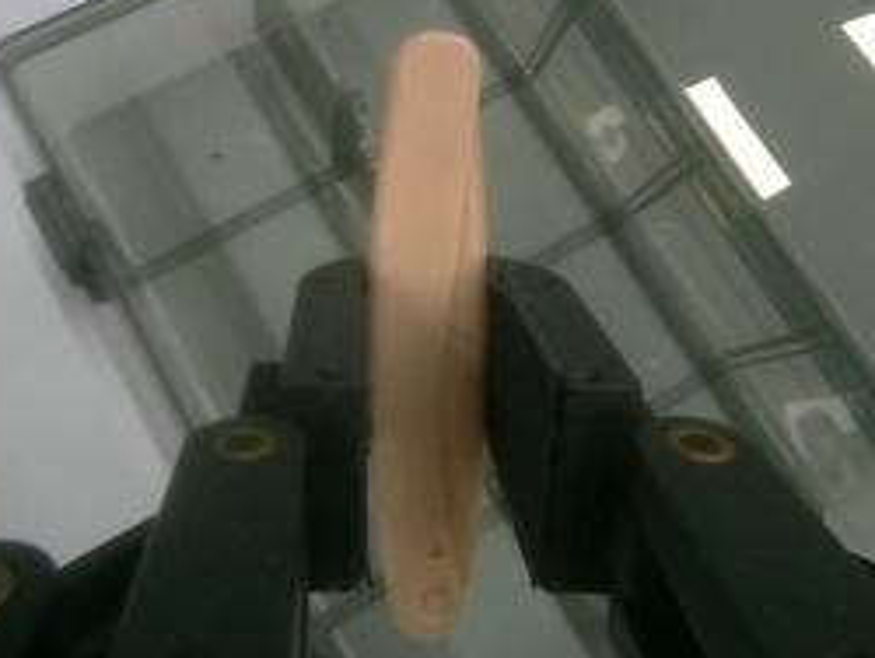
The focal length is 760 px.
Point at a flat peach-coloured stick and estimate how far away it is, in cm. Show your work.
Pixel: (428, 180)
Edges: (427, 33), (427, 638)
Span in the image = 638 - 33 = 605 px
Physical span: about 7.0 cm
Distance = focal length * physical span / span in the image = 760 * 7.0 / 605 = 8.8 cm
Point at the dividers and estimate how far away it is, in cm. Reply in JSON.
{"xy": [316, 180], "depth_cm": 20.5}
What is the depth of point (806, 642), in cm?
4.7
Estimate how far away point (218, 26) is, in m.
0.203
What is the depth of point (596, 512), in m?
0.073
